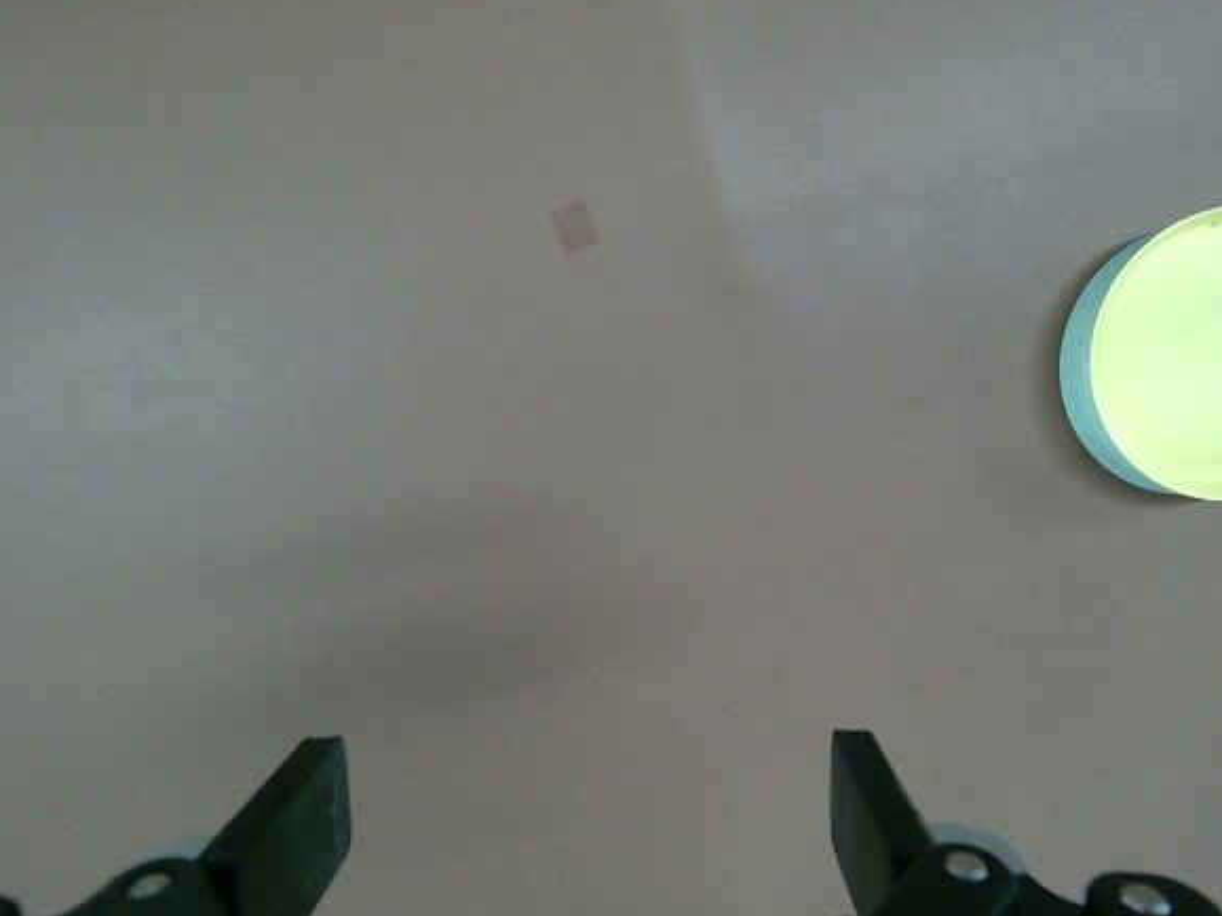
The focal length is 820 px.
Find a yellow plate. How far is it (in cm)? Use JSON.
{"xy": [1201, 336], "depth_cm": 52.9}
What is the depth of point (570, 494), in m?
0.563
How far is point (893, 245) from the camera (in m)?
0.536
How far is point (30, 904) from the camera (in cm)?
61.3
